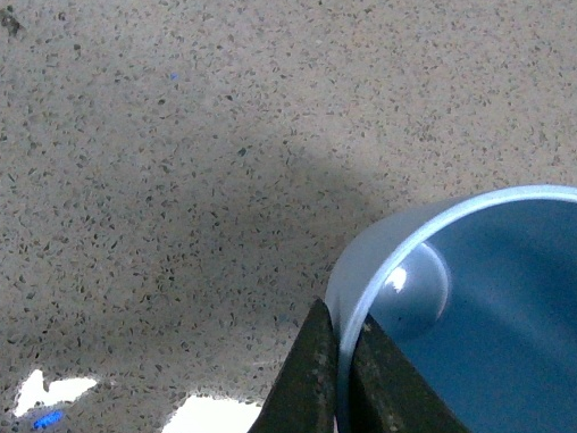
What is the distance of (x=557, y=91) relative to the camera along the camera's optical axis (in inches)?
10.72

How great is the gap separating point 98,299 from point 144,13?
0.124 metres

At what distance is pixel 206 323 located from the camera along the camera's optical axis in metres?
0.188

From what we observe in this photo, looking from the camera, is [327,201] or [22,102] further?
[327,201]

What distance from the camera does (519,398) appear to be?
12.9cm

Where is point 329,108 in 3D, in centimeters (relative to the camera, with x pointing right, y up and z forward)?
(2.0, 5.2, 22.1)

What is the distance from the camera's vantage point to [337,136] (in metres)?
0.220

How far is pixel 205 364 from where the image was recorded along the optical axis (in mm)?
186

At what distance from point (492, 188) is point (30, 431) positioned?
0.241 m

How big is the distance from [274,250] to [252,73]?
8.2 cm

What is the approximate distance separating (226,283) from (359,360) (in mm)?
122

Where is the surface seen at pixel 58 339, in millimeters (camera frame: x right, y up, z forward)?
(-87, -47, 170)

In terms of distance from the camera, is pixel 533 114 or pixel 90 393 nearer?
pixel 90 393

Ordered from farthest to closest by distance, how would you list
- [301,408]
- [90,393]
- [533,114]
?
[533,114]
[90,393]
[301,408]

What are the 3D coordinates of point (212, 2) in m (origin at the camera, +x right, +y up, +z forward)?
(-0.034, 0.098, 0.211)

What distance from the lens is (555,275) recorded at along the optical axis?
0.402 ft

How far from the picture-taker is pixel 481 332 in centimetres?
15.5

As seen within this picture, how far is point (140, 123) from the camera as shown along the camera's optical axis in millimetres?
192

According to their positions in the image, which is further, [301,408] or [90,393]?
[90,393]

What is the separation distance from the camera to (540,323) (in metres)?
0.134

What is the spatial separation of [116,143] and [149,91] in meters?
0.027

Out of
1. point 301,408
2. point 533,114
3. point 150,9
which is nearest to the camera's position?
point 301,408

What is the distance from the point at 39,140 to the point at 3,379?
3.58 inches
